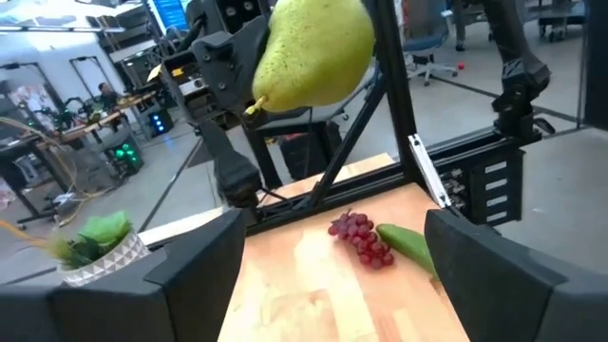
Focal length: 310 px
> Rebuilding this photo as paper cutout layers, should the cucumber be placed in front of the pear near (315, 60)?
No.
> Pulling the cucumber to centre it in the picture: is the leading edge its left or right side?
Left.
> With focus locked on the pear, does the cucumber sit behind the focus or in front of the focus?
Behind the focus.
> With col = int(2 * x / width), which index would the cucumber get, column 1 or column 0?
Column 1.
